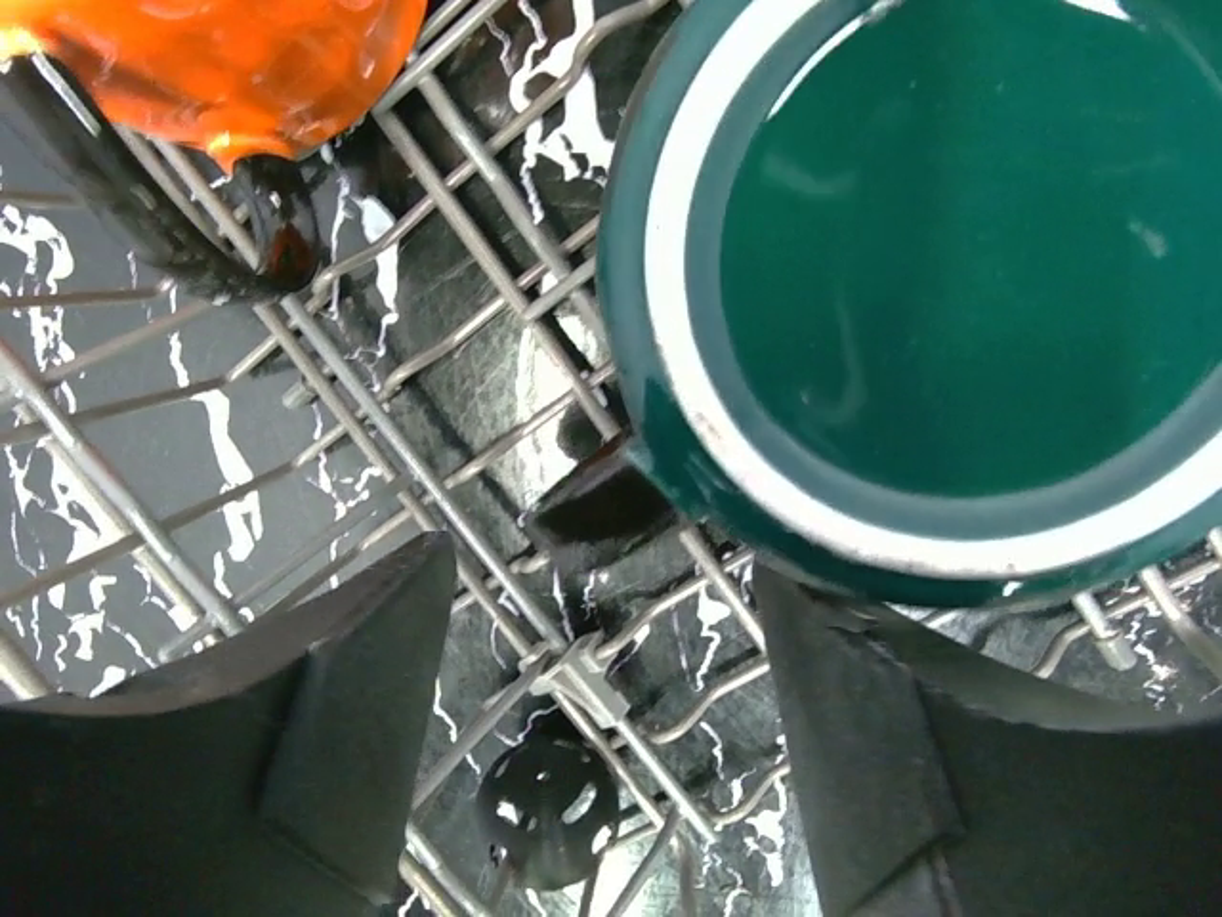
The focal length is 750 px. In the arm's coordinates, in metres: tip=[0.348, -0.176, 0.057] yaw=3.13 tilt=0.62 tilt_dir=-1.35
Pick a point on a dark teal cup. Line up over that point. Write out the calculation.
Dark teal cup: pixel (909, 237)
Where the gripper would land: (635, 495)
Offset right in the picture ≈ 0.041 m
Offset up in the picture ≈ 0.060 m
Picture right, in the arm's axes = (cos(yaw), sin(yaw)) = (cos(3.13), sin(3.13)) = (-1.000, 0.012)
Picture up, in the arm's axes = (-sin(yaw), cos(yaw)) = (-0.012, -1.000)
Move = offset right × picture right + offset up × picture up = 0.041 × (-1.000, 0.012) + 0.060 × (-0.012, -1.000) = (-0.042, -0.060) m
Target = tip + move = (0.348, -0.176) + (-0.042, -0.060) = (0.306, -0.236) m
Distance to move = √((-0.042)² + (-0.060)²) = 0.073 m
Already lined up (within 0.02 m)? 0.073 ≥ 0.02, so no
